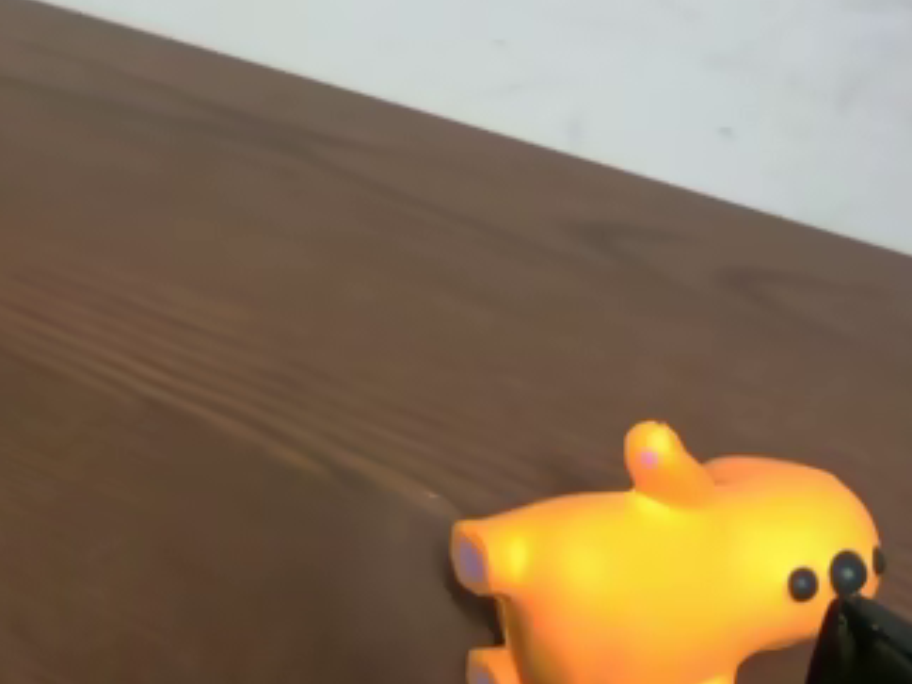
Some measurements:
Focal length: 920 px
Q: How far does the hand need to go straight ahead to be even with the orange toy?
A: About 119 mm.
Q: Where does the orange toy sit laterally compared with the fingertips?
A: Right by 82 mm.
